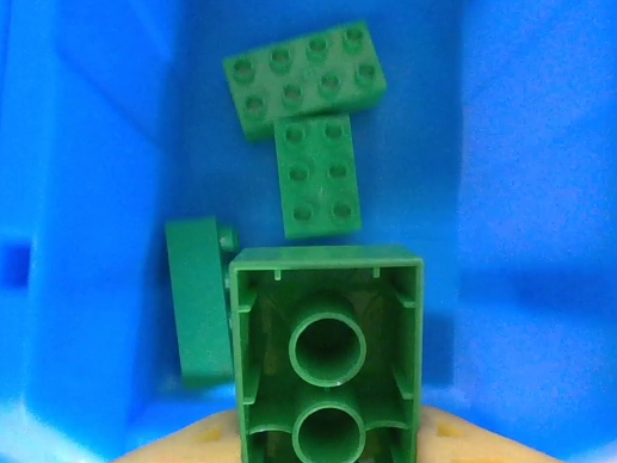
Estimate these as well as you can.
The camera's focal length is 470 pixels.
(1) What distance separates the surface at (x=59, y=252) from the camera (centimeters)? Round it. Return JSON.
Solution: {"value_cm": 11}
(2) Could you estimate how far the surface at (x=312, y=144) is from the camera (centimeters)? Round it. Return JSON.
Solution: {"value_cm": 19}
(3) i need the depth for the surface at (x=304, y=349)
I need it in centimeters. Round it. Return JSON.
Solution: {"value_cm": 8}
